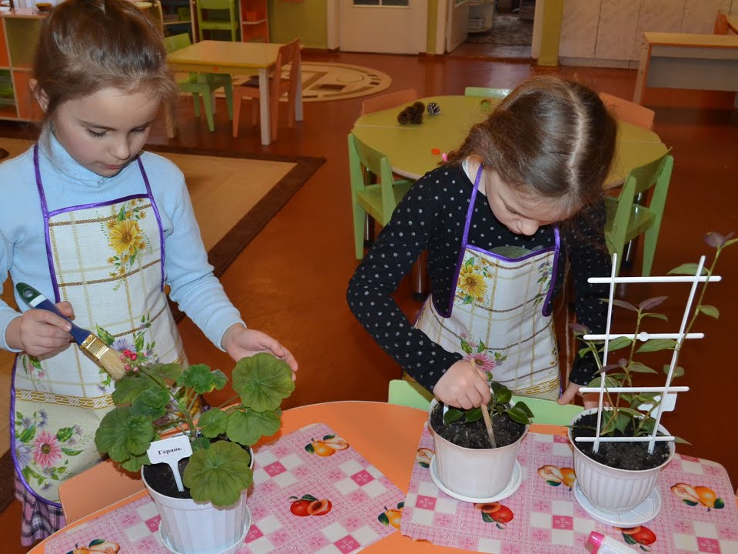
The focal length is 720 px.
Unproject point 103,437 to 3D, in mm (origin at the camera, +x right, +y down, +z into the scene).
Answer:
(-326, 197, 881)

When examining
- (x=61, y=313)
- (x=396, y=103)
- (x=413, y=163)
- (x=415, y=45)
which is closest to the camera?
(x=61, y=313)

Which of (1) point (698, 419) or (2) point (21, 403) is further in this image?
(1) point (698, 419)

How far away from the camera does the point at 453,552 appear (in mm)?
1005

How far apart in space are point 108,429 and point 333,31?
825 cm

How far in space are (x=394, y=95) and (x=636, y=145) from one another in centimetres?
120

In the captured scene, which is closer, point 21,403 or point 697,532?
point 697,532

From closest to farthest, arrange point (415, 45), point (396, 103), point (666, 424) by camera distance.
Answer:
point (666, 424) → point (396, 103) → point (415, 45)

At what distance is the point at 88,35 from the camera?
1.12 meters

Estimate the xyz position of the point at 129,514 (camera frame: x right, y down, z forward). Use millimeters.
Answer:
(-354, 350, 1060)

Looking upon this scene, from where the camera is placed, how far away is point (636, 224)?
10.2 ft

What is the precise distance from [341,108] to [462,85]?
1.37 meters

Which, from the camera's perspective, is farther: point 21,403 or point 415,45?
point 415,45

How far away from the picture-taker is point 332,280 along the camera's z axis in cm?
346

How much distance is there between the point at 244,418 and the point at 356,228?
2.67 meters

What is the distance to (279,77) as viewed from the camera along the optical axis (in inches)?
214

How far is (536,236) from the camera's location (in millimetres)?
1496

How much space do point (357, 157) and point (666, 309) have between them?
1.54 meters

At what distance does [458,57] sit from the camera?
831cm

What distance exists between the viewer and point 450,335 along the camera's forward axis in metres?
1.60

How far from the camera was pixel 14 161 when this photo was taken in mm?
1247

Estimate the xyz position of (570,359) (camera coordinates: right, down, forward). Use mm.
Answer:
(719, 296, 2592)

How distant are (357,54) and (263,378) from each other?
26.5 feet
